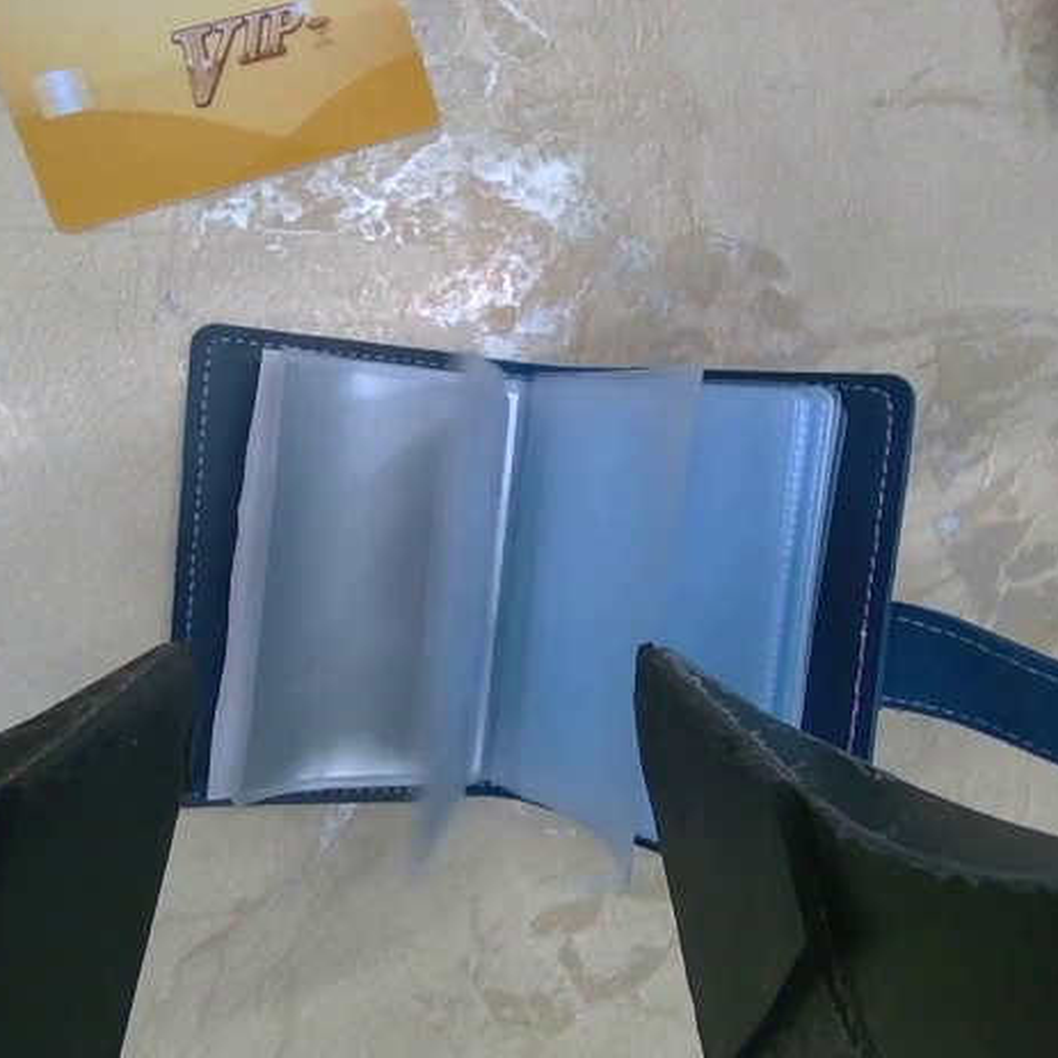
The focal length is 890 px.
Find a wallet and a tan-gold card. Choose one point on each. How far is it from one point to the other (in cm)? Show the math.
Wallet: at (435, 544), depth: about 19.3 cm
Tan-gold card: at (161, 81), depth: about 18.2 cm
Gap in the image plane: about 11.1 cm
Depth gap = 19.3 - 18.2 = 1.1 cm
Total distance = sqrt(gap in the image plane^2 + depth gap^2) = sqrt(11.1^2 + 1.1^2) = 11.2 cm
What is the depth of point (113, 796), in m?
0.110
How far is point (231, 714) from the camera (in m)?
0.186
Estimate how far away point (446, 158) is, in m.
0.199
